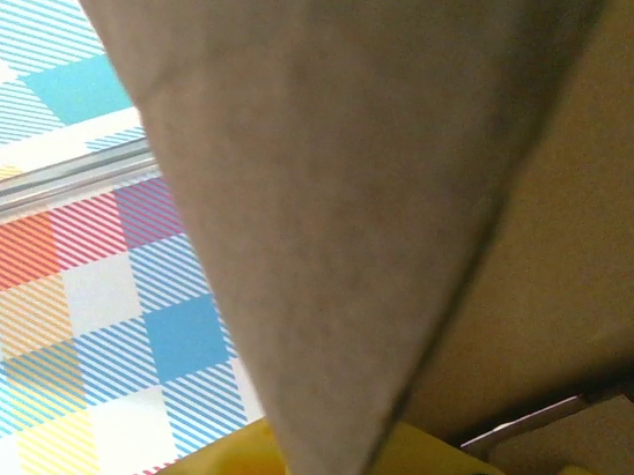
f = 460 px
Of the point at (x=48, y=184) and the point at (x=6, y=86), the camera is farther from the point at (x=48, y=184).
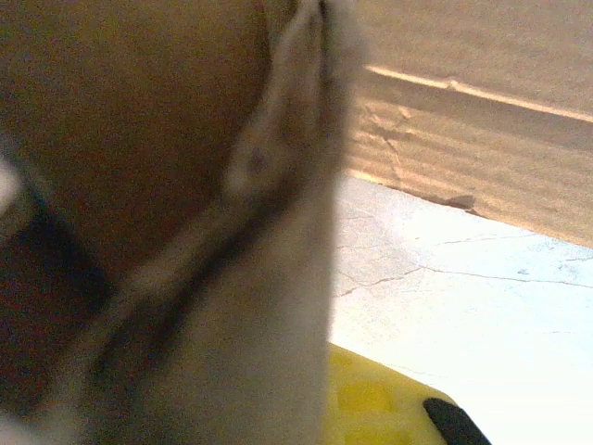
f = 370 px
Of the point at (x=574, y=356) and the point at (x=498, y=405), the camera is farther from the point at (x=498, y=405).
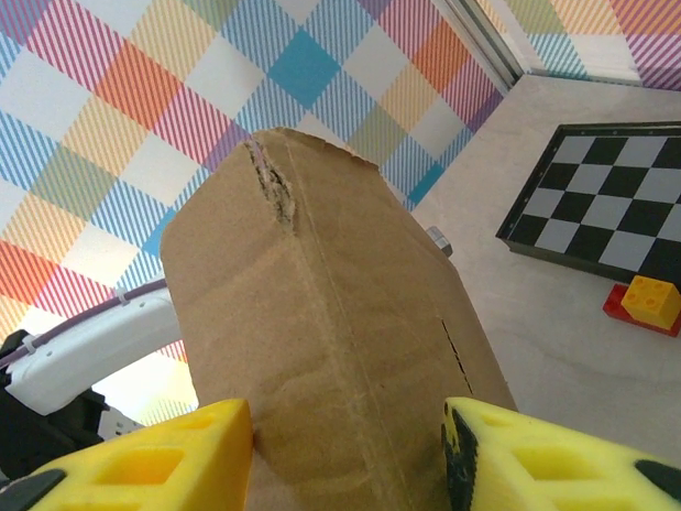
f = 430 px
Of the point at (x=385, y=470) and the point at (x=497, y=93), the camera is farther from the point at (x=497, y=93).
